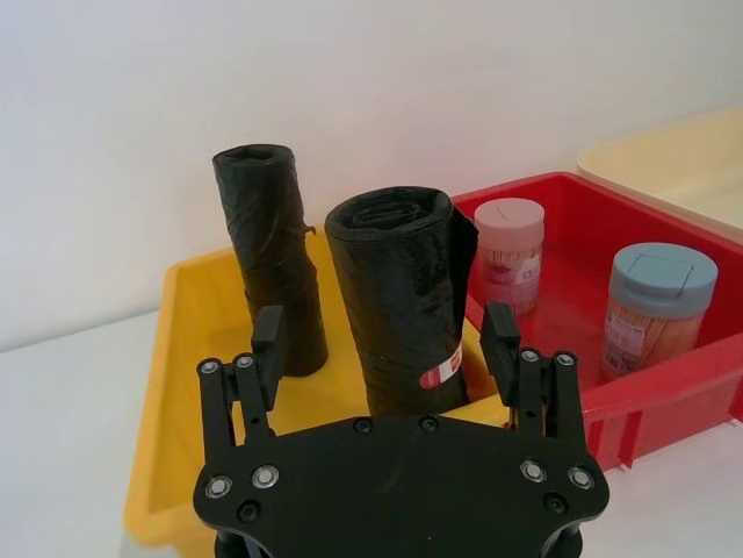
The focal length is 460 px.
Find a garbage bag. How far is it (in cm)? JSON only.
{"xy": [257, 174], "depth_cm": 25.8}
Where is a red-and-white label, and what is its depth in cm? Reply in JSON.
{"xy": [432, 378], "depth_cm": 19.6}
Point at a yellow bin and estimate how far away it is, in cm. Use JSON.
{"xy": [204, 320], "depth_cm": 37.2}
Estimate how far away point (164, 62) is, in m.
0.347
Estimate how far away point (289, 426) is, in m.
0.306
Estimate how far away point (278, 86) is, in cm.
38.4
